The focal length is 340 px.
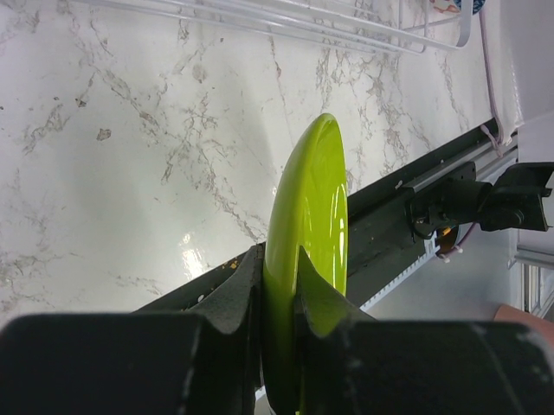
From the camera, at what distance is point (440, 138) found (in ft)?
1.714

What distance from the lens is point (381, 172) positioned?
446 mm

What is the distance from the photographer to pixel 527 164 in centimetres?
44.1

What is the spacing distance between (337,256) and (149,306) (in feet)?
0.567

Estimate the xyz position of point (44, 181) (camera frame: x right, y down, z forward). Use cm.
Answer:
(-16.1, -1.9, 22.8)

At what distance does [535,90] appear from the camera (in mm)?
642

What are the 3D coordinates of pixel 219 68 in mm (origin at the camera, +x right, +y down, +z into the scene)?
(-54, -122, 293)

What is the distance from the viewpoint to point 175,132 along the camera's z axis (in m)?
0.277

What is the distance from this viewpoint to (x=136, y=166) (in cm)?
26.3

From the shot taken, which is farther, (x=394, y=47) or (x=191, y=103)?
(x=394, y=47)

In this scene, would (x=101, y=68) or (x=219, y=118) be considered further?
(x=219, y=118)

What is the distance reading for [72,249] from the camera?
243 millimetres

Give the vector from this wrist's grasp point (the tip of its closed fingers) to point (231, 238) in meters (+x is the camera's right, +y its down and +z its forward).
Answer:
(-0.046, 0.009, 0.173)

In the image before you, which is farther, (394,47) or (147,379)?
(394,47)

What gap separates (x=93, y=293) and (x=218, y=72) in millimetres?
207

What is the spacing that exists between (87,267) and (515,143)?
79.7 cm

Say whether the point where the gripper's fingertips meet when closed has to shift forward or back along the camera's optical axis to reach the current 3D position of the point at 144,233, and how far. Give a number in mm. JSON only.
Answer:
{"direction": "forward", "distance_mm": 124}

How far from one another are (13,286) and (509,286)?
90.3cm

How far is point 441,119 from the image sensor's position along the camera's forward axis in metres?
0.517

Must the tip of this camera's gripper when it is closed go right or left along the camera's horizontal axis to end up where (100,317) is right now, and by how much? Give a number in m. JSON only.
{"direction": "left", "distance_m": 0.017}

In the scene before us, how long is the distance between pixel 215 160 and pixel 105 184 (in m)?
0.092

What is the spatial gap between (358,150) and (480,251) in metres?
0.411

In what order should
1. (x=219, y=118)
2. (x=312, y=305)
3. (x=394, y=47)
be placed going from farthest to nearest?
1. (x=394, y=47)
2. (x=219, y=118)
3. (x=312, y=305)

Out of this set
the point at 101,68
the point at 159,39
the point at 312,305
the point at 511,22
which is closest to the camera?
the point at 312,305

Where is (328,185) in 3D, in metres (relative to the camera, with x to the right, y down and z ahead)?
(0.025, -0.012, 0.181)

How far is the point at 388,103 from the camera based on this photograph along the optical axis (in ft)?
1.432

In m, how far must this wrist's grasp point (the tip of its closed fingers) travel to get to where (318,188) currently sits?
0.042
